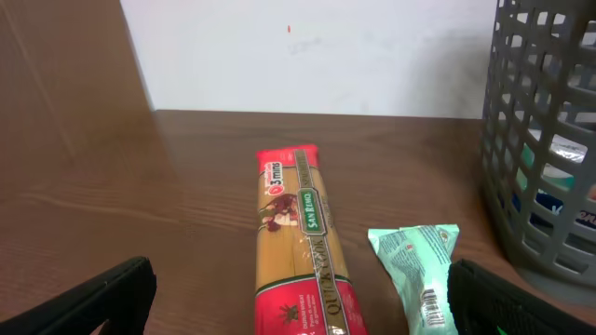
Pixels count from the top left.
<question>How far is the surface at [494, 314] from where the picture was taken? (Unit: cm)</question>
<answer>about 7.1 centimetres</answer>
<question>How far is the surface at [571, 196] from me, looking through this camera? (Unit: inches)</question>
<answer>about 7.8 inches</answer>
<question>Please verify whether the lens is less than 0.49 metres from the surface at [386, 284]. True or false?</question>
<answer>true</answer>
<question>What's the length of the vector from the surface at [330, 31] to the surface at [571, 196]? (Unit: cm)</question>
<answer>about 45.8 centimetres</answer>
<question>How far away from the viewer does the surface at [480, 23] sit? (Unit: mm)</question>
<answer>about 487 millimetres</answer>
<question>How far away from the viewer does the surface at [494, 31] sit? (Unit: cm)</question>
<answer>about 32.2 centimetres</answer>
